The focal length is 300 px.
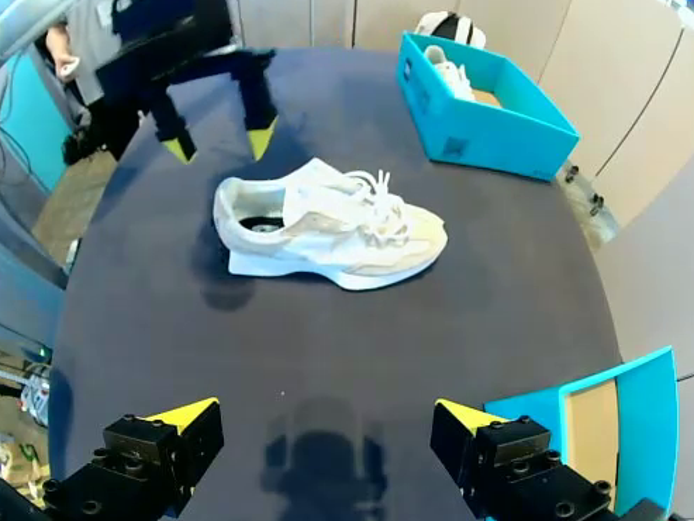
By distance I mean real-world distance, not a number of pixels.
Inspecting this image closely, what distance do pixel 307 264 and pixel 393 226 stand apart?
0.107 m

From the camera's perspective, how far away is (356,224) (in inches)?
12.09

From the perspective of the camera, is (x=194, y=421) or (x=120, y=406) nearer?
(x=194, y=421)

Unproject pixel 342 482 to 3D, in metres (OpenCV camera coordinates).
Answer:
(-0.001, 0.239, 0.257)

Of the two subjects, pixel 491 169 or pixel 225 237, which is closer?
pixel 225 237

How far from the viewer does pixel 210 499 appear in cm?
22.8

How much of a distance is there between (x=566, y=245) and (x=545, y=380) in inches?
10.60

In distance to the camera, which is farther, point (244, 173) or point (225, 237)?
point (244, 173)

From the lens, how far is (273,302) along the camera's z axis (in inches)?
14.03

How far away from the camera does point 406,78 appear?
0.590 meters

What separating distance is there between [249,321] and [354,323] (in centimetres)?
12.7

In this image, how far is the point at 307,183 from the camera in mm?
321

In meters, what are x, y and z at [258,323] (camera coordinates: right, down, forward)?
(-0.107, 0.075, 0.341)

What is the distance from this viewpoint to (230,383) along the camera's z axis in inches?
11.89

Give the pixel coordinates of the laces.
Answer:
(383, 193)

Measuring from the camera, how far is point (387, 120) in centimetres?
56.3

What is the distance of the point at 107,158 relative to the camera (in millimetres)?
1617

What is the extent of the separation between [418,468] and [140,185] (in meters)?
0.636
